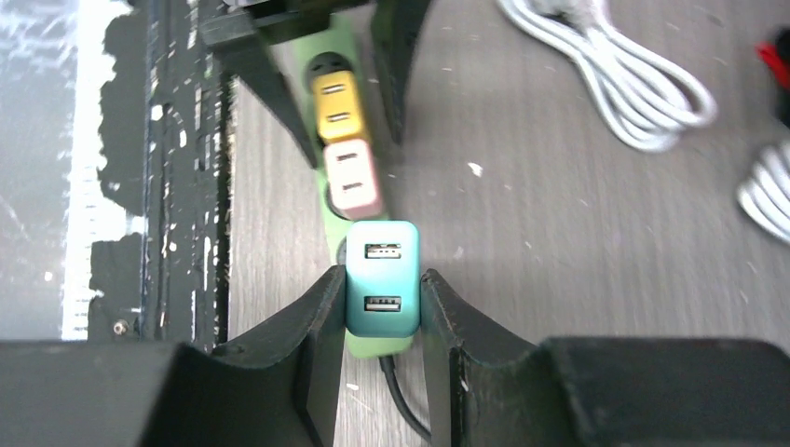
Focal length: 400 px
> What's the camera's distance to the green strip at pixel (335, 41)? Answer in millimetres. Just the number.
293
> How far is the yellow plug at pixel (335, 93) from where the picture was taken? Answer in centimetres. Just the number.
23.8
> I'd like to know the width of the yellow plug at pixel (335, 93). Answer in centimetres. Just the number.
2.7
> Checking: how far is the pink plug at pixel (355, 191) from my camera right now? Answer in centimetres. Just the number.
22.9
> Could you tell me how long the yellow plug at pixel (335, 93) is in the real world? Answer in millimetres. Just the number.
42
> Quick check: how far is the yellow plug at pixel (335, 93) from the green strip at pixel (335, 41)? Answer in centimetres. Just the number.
7.9
